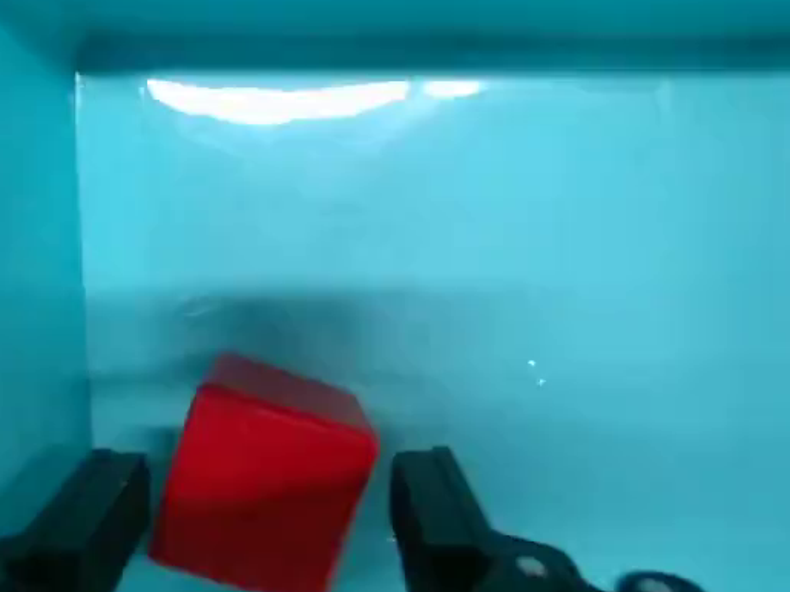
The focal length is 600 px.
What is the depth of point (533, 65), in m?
0.19
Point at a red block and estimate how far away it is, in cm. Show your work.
Pixel: (278, 451)
Opposite edges: (176, 452), (354, 509)
Span in the image = √((354 − 176)² + (509 − 452)²) = 187 px
Actual span ≈ 4.7 cm
Distance = focal length × actual span / span in the image = 600 × 4.7 / 187 = 15.1 cm
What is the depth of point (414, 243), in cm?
19.5
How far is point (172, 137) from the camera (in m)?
0.19
